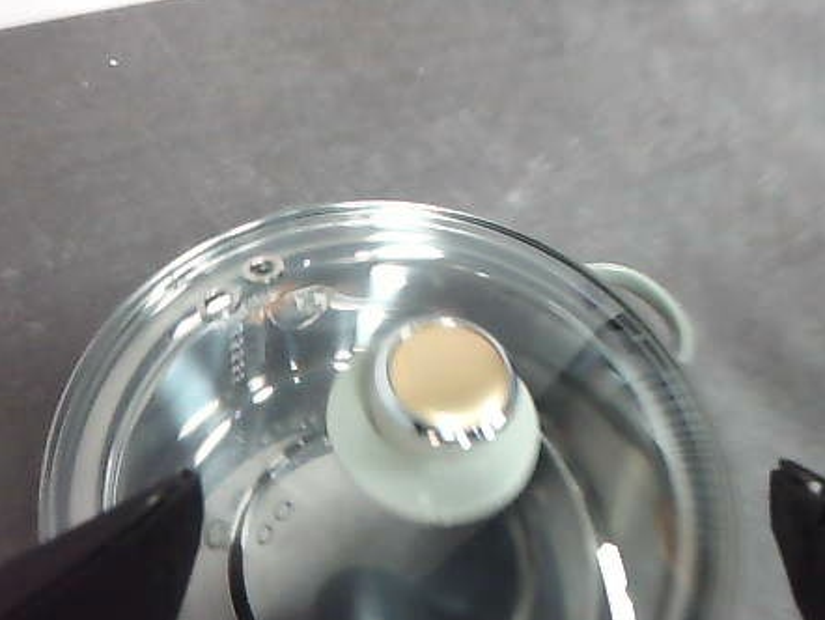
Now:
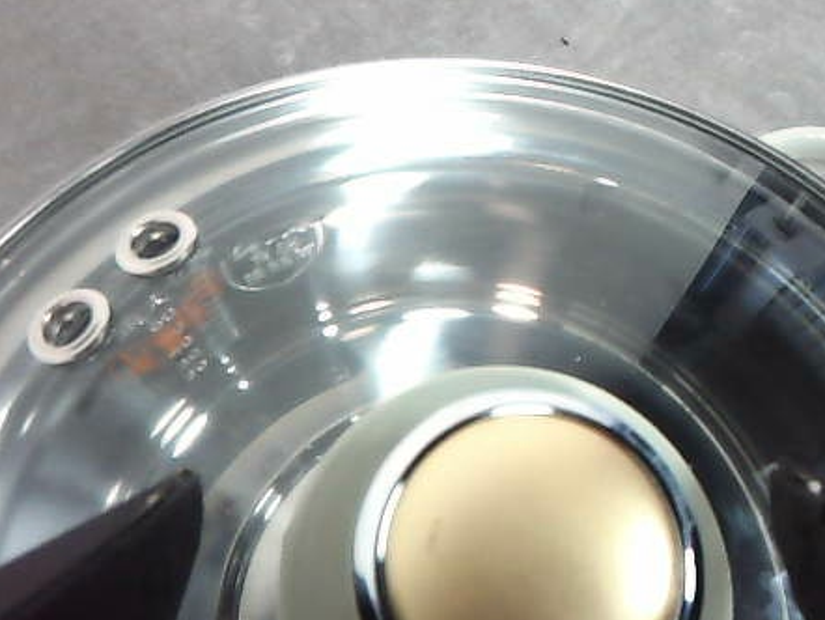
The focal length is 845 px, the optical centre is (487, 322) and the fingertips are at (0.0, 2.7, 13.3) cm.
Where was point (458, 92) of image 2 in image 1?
[417, 222]
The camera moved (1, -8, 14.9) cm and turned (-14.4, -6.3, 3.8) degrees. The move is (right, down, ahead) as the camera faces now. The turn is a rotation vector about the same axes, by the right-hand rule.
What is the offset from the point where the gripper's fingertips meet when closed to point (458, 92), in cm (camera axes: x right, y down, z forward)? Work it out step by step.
Same point in image 1: (417, 222)
Lens distortion: small
Without the rotation = (417, 222) rotated by (14.4, 6.3, -3.8) degrees = (495, -2)
Disparity in y = -2 - 92 = -94 px
Pixels from centre = -2 - 322 = -324 px
Depth = (focal length × move down - pixels from centre × move ahead) / disparity = (845 × (-8) - (-324) × 14.9) / (-94) = (-6760 - (-4827.6)) / (-94) = -1932.4 / (-94) = 20.6 cm
Right of the camera = (x - centre x) × depth / focal length = (458 - 487) × 20.6 / 845 = -0.7 cm
Down from the camera = (y - centre y) × depth / focal length = (92 - 322) × 20.6 / 845 = -5.6 cm
Offset = (right, down, depth) - fingertips = (-0.7, -5.6, 20.6) - (0.0, 2.7, 13.3) = (-0.7, -8.3, 7.3) cm
Would the fingertips close on that exact spot? no
